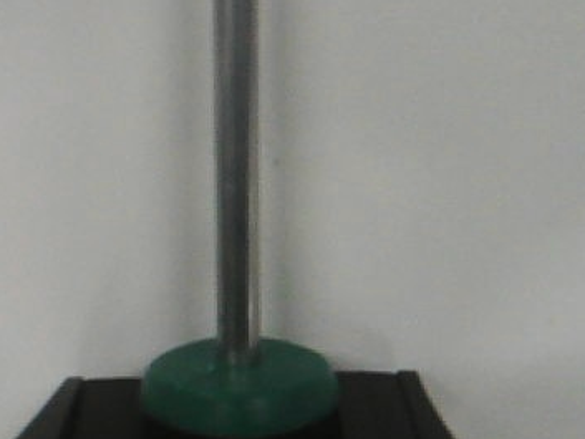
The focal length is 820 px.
Estimate the distance from the camera to the spot at pixel column 55, row 192.
13 centimetres
Next, the distance between the spot at pixel column 483, row 244 and the spot at pixel column 537, row 75.
3 centimetres
Could you estimate how far the spot at pixel column 537, row 75 is from the camera?
12 centimetres
Measure the spot at pixel column 390, row 209 to the spot at pixel column 118, row 400, straight line.
5 centimetres
please estimate depth for the spot at pixel column 483, row 244
13 centimetres
Assess if the spot at pixel column 118, row 400 is at a larger distance from the camera than the spot at pixel column 390, row 209. Answer yes or no.
no
How far off is the spot at pixel column 297, row 154 from whoever took this picture?
13 centimetres
